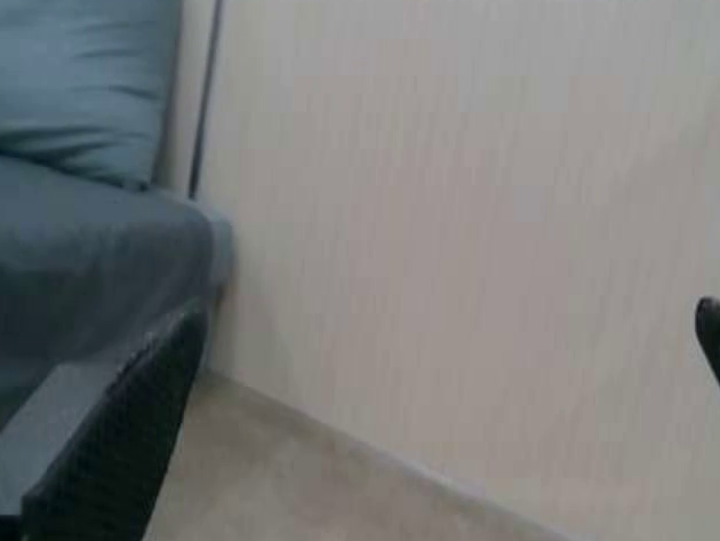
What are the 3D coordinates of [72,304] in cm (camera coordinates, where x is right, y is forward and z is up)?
(-43.3, 87.7, -4.0)

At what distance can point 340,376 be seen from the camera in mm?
1291

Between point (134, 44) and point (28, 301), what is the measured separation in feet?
2.046

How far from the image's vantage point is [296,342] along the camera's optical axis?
4.341ft

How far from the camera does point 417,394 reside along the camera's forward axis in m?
1.228

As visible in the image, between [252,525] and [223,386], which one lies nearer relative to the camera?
[252,525]

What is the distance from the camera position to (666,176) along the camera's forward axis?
1004 millimetres

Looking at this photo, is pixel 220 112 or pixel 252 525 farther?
pixel 220 112

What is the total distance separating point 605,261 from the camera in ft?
3.474

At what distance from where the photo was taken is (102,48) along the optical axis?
1242 mm

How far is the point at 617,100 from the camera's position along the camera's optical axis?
1.026 metres

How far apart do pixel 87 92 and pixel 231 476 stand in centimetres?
66.9

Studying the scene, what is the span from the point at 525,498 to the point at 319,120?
76.6 centimetres

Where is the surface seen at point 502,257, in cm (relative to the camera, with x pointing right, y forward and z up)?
(29.6, 113.5, 1.9)

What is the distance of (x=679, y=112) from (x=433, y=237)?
0.502 meters

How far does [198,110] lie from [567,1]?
845 millimetres

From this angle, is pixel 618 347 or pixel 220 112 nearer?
pixel 618 347

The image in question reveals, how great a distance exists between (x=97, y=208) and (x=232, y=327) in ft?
1.436

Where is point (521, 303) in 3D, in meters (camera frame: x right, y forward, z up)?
(0.336, 1.128, -0.052)

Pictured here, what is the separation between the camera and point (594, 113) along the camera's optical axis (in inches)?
41.13

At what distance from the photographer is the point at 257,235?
1.338 m
